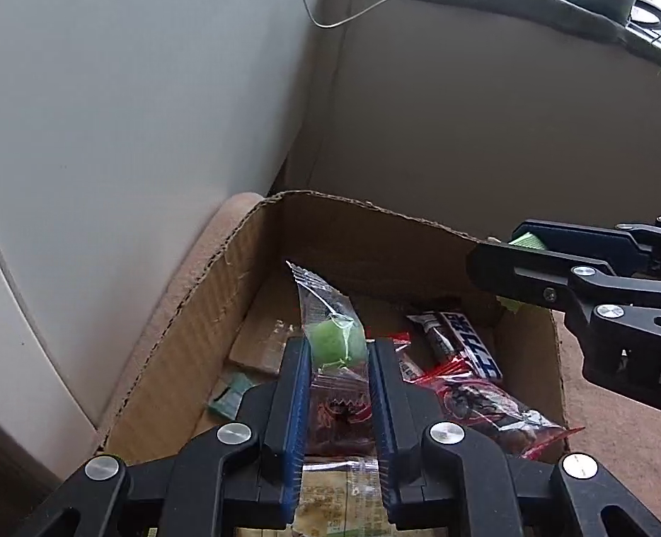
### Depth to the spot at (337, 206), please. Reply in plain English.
Approximately 0.250 m.

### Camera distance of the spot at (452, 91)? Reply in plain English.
The spot at (452, 91) sits about 0.639 m away.

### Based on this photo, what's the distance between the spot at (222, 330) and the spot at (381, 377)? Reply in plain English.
~0.136 m

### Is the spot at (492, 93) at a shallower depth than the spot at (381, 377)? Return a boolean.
False

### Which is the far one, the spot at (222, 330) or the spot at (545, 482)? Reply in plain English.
That would be the spot at (222, 330).

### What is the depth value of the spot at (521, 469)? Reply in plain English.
It's 0.074 m away.

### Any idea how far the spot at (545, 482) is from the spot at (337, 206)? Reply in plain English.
It comes to 0.200 m.

